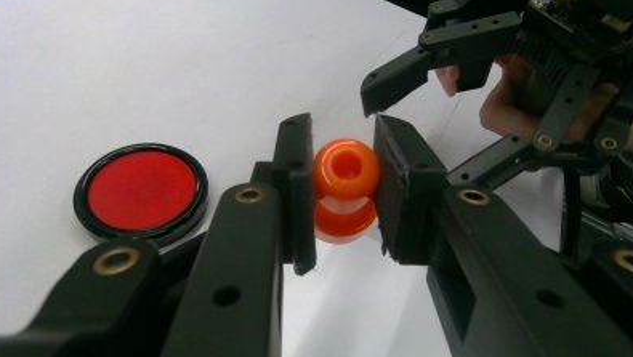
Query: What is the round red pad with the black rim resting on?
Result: The white surface.
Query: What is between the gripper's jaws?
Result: A shiny, rounded orange object.
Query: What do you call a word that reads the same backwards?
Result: A word that reads the same backwards is called a palindrome.
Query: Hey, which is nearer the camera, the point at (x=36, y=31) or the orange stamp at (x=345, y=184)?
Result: The orange stamp at (x=345, y=184) is the nearer one.
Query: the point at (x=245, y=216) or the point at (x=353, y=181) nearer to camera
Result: It looks like the point at (x=245, y=216) is nearer.
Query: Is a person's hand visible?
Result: Yes, at the upper right.
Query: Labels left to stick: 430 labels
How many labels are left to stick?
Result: There are 430 labels left to stick.
